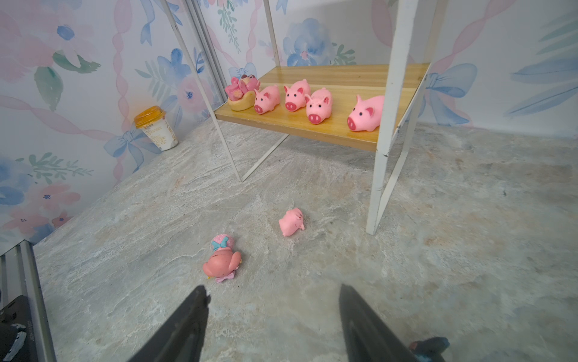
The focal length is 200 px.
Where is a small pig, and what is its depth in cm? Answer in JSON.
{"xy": [320, 101], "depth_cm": 24.3}
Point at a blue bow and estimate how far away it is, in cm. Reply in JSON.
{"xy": [215, 244], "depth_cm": 32.7}
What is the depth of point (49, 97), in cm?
47.5
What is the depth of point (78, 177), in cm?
55.4
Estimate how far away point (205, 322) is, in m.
0.092
